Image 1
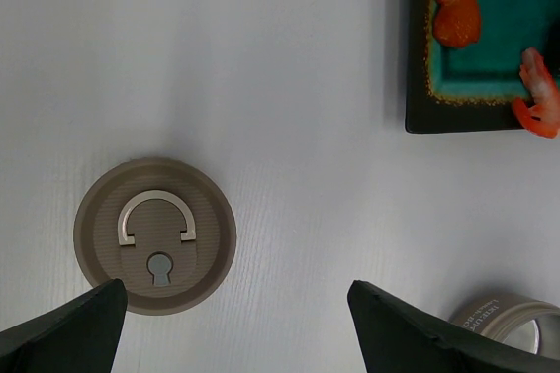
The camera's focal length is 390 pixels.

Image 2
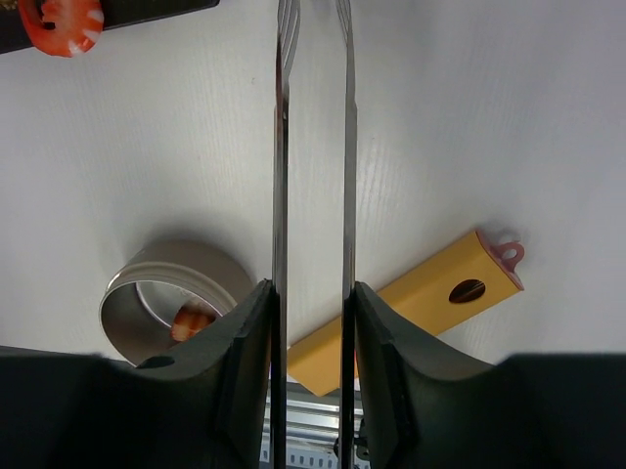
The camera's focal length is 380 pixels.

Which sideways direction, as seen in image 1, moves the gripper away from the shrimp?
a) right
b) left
b
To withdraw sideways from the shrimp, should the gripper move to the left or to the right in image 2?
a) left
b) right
b
